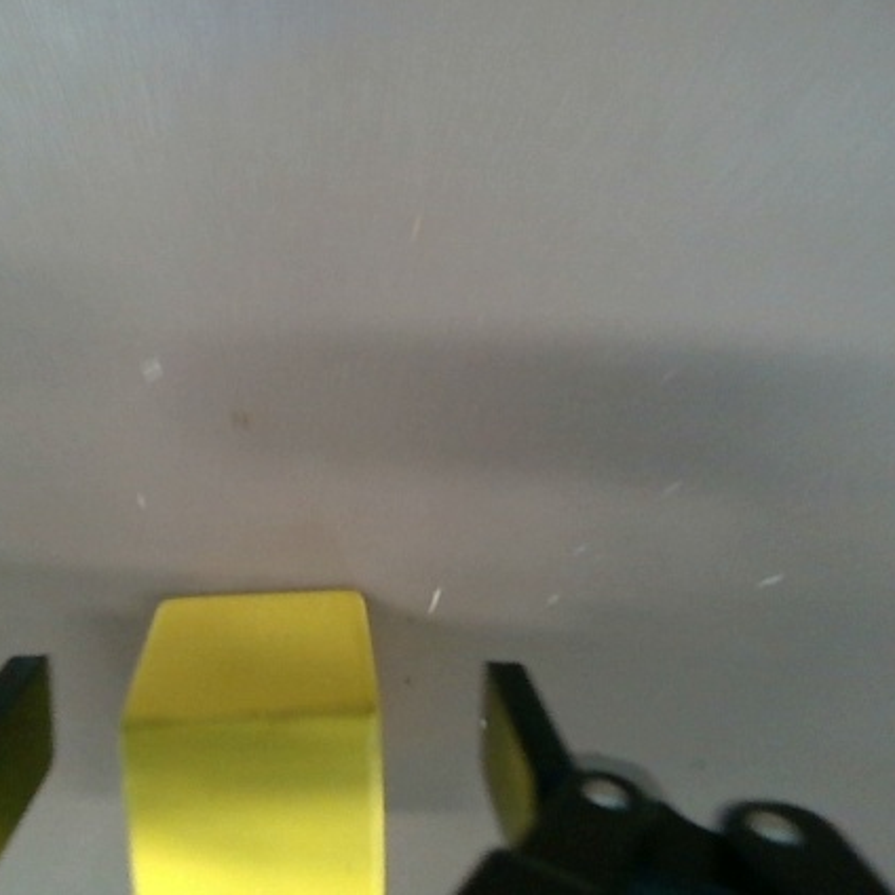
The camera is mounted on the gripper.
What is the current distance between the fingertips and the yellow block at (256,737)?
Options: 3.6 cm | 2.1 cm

2.1 cm

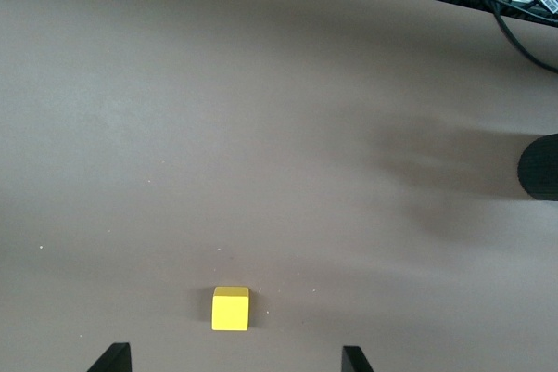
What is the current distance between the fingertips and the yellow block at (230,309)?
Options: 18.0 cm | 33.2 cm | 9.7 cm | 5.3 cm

33.2 cm

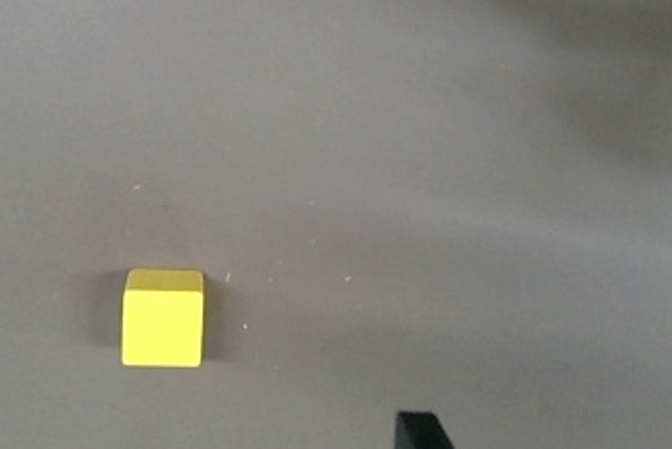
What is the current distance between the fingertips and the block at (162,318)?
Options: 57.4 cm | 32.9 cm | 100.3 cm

32.9 cm

